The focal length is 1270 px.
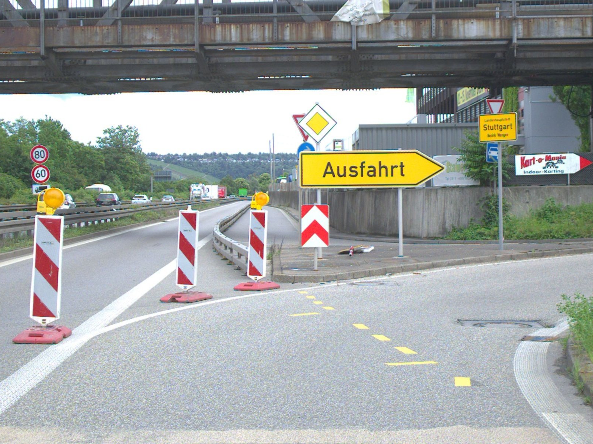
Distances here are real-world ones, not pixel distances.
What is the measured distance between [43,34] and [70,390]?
32.4m

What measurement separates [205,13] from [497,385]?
31.4 meters

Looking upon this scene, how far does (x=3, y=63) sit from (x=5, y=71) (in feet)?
7.19

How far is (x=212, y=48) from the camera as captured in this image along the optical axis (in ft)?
135

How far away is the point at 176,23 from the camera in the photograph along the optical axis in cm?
4653

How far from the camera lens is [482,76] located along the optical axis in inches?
1745

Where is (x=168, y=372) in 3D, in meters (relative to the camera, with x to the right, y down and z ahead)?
(-1.09, 1.28, 10.82)

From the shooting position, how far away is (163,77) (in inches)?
1700

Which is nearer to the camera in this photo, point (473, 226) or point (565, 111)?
point (473, 226)

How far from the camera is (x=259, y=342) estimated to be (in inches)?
516

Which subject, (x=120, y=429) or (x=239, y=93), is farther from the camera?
(x=239, y=93)

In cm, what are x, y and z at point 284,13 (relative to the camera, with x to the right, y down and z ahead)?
(-44, -754, 4610)

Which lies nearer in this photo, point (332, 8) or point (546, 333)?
point (546, 333)

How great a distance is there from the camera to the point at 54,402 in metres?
9.31

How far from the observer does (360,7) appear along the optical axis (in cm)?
4004

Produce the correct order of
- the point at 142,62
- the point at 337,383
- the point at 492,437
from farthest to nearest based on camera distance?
the point at 142,62 > the point at 337,383 > the point at 492,437

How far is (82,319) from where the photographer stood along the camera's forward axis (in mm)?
15011

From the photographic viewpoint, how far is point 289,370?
36.3 feet

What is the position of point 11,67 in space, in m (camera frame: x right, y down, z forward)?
(-9.79, -5.29, 43.42)

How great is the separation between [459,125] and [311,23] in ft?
45.9

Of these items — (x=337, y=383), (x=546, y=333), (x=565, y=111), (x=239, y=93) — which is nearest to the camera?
(x=337, y=383)

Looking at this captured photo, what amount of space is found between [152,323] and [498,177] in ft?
86.7

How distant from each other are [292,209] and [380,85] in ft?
93.8
